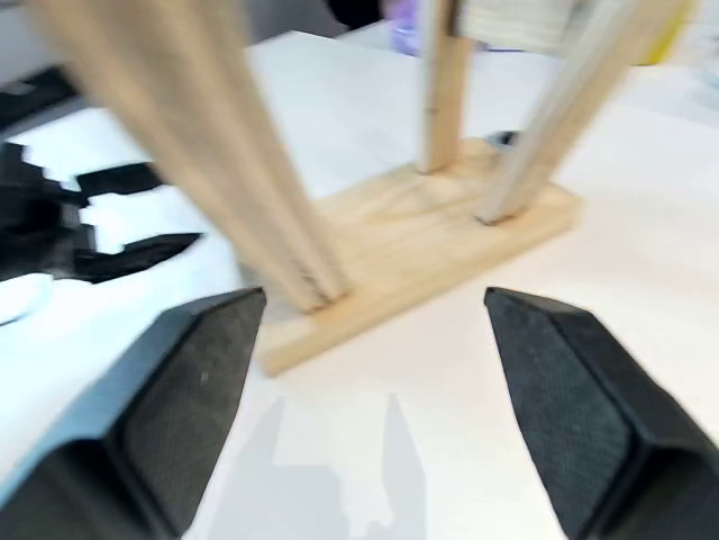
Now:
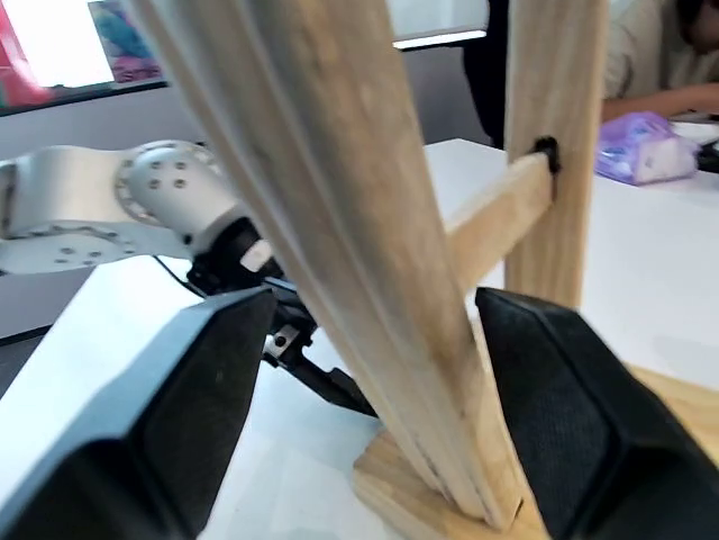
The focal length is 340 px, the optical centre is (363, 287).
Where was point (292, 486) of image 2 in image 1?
[146, 295]
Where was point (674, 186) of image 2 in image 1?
hidden
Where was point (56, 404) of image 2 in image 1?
out of view
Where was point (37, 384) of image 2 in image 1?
out of view
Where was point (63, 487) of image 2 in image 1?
on the gripper
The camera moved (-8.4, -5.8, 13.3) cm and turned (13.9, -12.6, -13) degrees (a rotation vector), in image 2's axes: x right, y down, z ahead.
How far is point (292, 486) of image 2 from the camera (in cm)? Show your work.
In image 1: (146, 295)
Lens distortion: small
With the camera's turn undone = (146, 295) rotated by (-13.9, 12.6, 13) degrees = (231, 336)
Disparity in y = 336 − 486 = -150 px
Pixels from centre = 336 − 287 = 49 px
Depth = (focal length × move down − pixels from centre × move ahead) ÷ disparity = (340 × (-5.8) − 49 × 13.3) ÷ (-150) = (-1972 − 651.7) ÷ (-150) = -2623.7 ÷ (-150) = 17.5 cm
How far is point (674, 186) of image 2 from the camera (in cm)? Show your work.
In image 1: hidden, so can't triangulate
Estimated depth ≈ 44.7 cm
